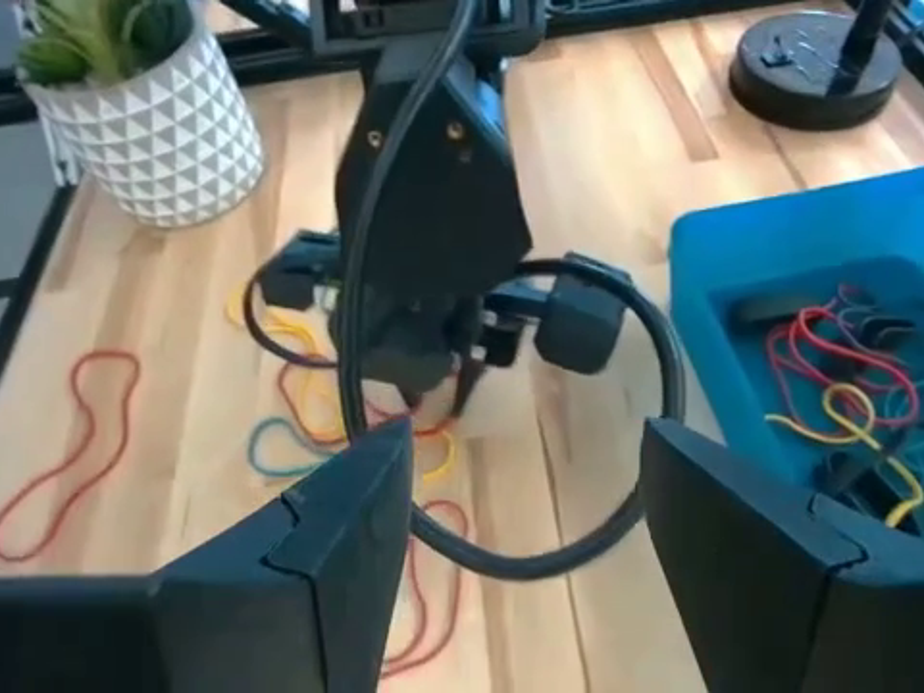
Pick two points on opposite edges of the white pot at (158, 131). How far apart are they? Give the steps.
Actual size ≈ 12.3 cm
Edges: (85, 164), (245, 105)
Size in pixels = √((245 - 85)² + (164 - 105)²) = 171 px
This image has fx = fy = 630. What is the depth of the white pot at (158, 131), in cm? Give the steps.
Depth = focal length · actual size / size in pixels = 630 · 12.3 / 171 = 45.3 cm
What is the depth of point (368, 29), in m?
0.23
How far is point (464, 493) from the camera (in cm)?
35.1
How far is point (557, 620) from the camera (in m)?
0.31
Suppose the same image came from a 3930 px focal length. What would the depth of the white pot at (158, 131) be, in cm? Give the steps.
Depth = focal length · actual size / size in pixels = 3930 · 12.3 / 171 = 282.7 cm
